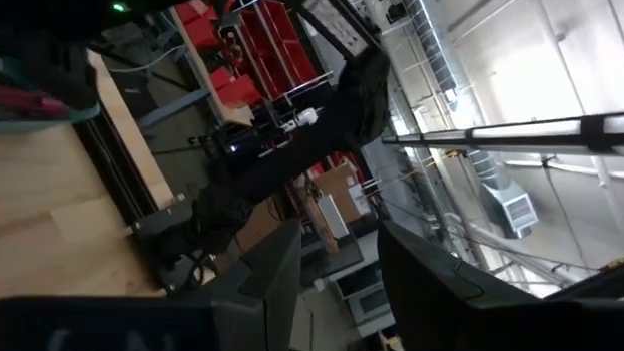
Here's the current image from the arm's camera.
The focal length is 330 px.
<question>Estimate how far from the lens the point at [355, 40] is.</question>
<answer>around 0.356 m</answer>
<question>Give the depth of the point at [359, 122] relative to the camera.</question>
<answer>around 0.431 m</answer>
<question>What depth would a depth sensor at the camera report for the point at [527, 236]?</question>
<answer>around 4.122 m</answer>
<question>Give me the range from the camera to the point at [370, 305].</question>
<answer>around 5.294 m</answer>
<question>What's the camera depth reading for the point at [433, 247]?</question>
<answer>around 0.082 m</answer>
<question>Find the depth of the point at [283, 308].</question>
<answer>around 0.077 m</answer>
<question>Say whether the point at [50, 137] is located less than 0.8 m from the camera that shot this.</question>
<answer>yes</answer>
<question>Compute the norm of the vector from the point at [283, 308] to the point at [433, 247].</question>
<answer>around 0.040 m</answer>
